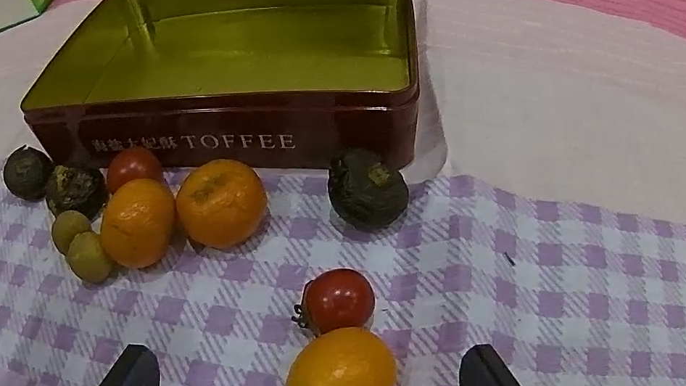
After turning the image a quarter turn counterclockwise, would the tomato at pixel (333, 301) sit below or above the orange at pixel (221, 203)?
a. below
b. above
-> b.
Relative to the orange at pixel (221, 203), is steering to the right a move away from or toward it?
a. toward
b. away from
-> b.
